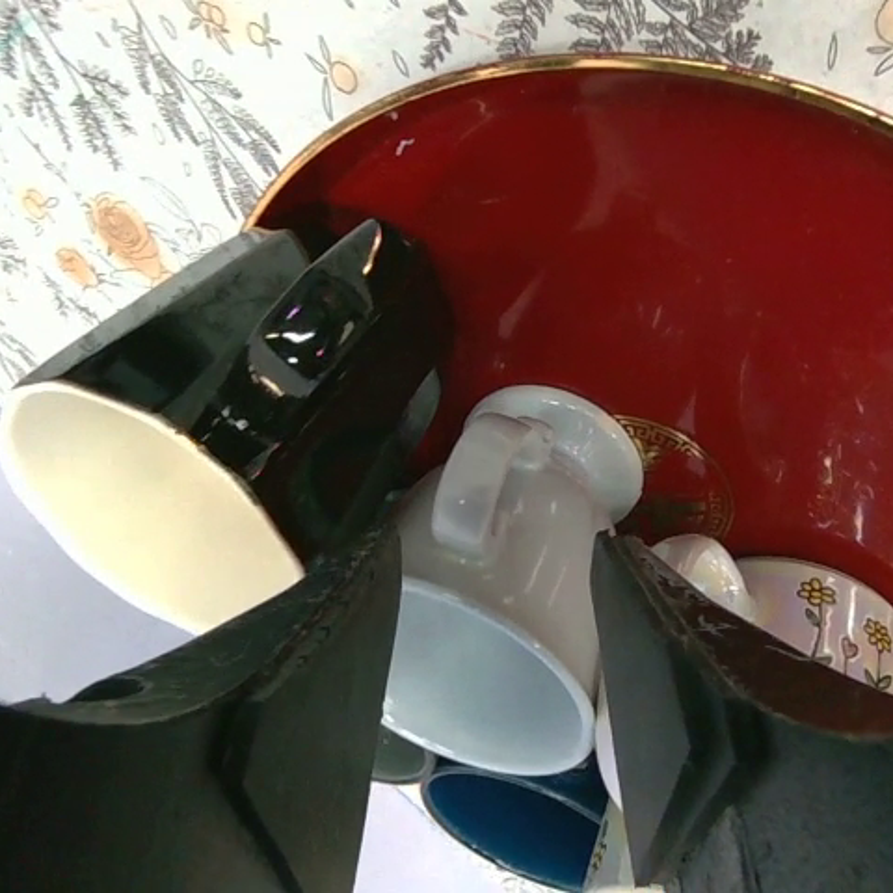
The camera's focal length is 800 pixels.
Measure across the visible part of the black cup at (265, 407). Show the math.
True size ~ 12.1 cm
Edges: (62, 545), (436, 292)
Size in pixels = sqrt((436 - 62)**2 + (545 - 292)**2) = 452 px
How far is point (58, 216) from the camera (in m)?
0.300
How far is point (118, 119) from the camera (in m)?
0.259
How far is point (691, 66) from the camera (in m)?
0.161
